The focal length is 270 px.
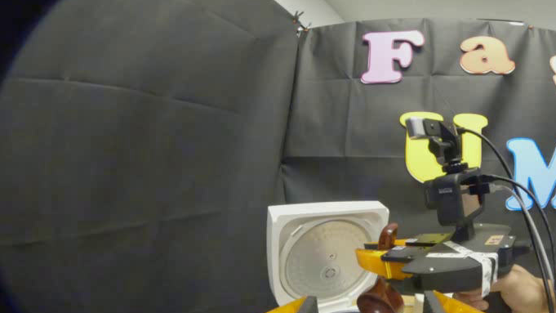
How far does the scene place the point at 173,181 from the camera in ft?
2.65

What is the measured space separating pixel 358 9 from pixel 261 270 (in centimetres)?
289.8

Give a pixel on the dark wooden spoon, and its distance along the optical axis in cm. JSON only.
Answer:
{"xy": [380, 302], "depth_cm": 31.6}

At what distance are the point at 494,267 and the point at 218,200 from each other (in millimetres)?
893

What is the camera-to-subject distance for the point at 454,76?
895 millimetres

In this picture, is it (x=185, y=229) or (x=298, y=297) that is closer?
(x=298, y=297)

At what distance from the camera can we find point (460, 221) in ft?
0.57

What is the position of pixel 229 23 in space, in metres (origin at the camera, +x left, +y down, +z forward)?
(0.258, -0.630, 0.969)

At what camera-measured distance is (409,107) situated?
0.98m

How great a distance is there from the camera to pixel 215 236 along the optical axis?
2.962 feet

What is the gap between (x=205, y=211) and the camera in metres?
0.89

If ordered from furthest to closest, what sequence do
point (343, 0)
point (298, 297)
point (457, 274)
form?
1. point (343, 0)
2. point (298, 297)
3. point (457, 274)

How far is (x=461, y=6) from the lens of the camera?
5.589 feet

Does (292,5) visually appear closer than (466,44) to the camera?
No

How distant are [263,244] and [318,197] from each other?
1.103ft

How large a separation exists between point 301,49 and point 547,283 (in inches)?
58.46

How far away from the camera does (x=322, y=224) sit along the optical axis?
0.42 meters

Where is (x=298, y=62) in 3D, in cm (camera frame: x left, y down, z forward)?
(-7.7, -57.5, 133.7)
